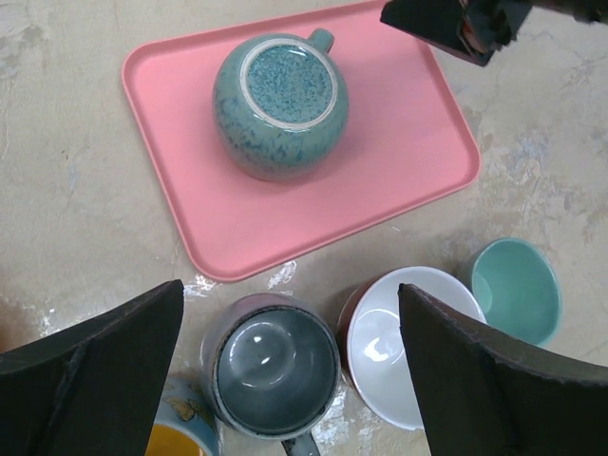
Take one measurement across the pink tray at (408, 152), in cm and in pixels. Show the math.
True size ≈ 22.0 cm
Opposite edges: (260, 23), (347, 235)
Size in the image = √((347 - 260)² + (235 - 23)²) = 229 px
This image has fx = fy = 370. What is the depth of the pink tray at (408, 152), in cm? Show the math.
Depth = focal length · true size / size in the image = 370 · 22.0 / 229 = 35.5 cm
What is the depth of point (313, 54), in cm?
27.3
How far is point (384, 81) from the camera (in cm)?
38.4
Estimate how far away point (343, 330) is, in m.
0.261
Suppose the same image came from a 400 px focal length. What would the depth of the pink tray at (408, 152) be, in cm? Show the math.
Depth = focal length · true size / size in the image = 400 · 22.0 / 229 = 38.4 cm
